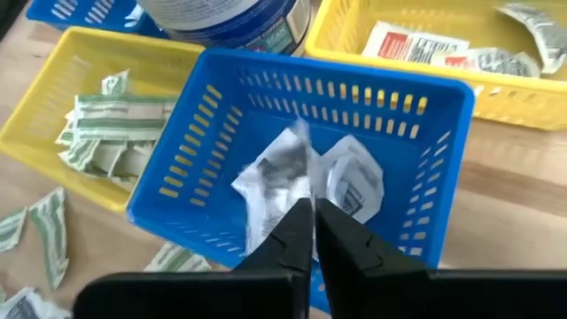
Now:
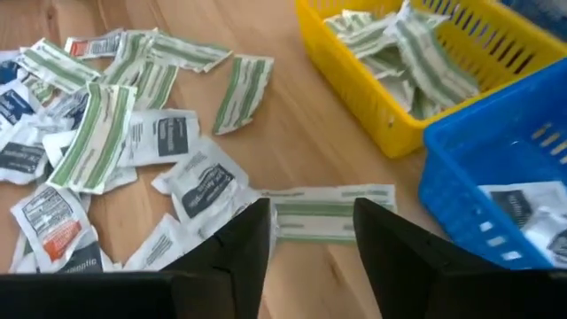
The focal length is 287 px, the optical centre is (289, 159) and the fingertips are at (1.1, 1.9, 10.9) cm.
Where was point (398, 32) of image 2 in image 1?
[84, 131]
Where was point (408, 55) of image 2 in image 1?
[113, 134]
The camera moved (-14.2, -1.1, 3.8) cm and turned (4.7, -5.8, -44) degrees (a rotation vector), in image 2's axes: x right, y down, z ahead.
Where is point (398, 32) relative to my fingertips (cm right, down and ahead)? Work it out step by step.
In image 1: (84, 131)
Lens distortion: small
Corrected for the turn = (84, 131) rotated by (-4.7, 5.8, 44) degrees = (188, 39)
Shift in x = 188 - 398 = -210 px
Pixels from centre = 188 - 289 = -101 px
Depth = (focal length · move right - pixels from centre · move ahead) / shift = (287 · (-14.2) - (-101) · 3.8) / (-210) = (-4075.4 - (-383.8)) / (-210) = -3691.6 / (-210) = 17.6 cm
Right of the camera = (x - centre x) · depth / focal length = (398 - 289) · 17.6 / 287 = 6.7 cm
Down from the camera = (y - centre y) · depth / focal length = (32 - 159) · 17.6 / 287 = -7.8 cm
From the fingertips = (right, down, depth) - fingertips = (6.7, -7.8, 17.6) - (1.1, 1.9, 10.9) = (5.6, -9.7, 6.7) cm
Would closing now pinch that exact spot? no
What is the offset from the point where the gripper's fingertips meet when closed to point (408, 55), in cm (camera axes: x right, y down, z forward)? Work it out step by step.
In image 1: (113, 134)
Lens distortion: small
Corrected for the turn = (113, 134) rotated by (-4.7, 5.8, 44) degrees = (204, 59)
Shift in x = 204 - 408 = -204 px
Pixels from centre = 204 - 289 = -85 px
Depth = (focal length · move right - pixels from centre · move ahead) / shift = (287 · (-14.2) - (-85) · 3.8) / (-204) = (-4075.4 - (-323)) / (-204) = -3752.4 / (-204) = 18.4 cm
Right of the camera = (x - centre x) · depth / focal length = (408 - 289) · 18.4 / 287 = 7.6 cm
Down from the camera = (y - centre y) · depth / focal length = (55 - 159) · 18.4 / 287 = -6.7 cm
From the fingertips = (right, down, depth) - fingertips = (7.6, -6.7, 18.4) - (1.1, 1.9, 10.9) = (6.5, -8.6, 7.5) cm
Would closing now pinch that exact spot? no
